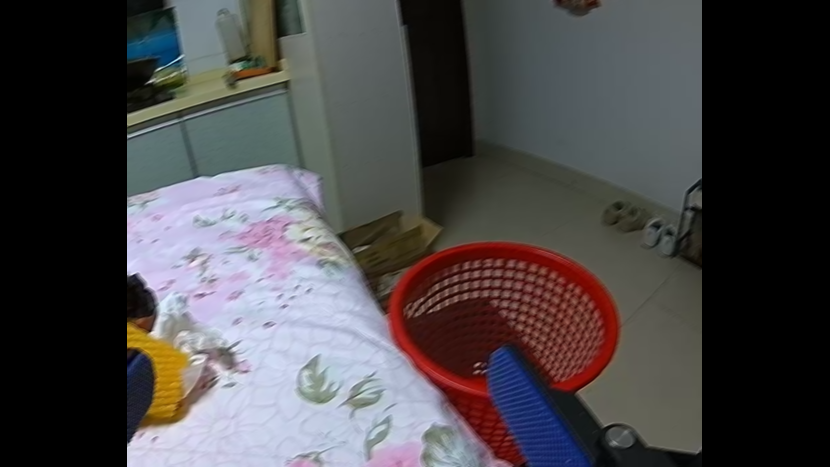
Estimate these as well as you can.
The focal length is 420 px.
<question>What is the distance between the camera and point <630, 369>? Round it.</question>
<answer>1.1 m</answer>
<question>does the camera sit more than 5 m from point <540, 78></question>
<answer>no</answer>
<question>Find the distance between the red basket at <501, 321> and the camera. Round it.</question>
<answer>0.5 m</answer>
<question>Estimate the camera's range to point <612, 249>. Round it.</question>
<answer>1.6 m</answer>
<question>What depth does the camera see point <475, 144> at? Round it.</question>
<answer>2.7 m</answer>
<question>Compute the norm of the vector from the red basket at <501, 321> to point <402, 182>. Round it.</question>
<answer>1.0 m</answer>
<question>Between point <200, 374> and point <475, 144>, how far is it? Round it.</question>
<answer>2.6 m</answer>
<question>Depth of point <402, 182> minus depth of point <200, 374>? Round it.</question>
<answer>1.2 m</answer>
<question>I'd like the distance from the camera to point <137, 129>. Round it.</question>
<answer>1.1 m</answer>
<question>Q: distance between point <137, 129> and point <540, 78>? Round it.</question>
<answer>2.0 m</answer>
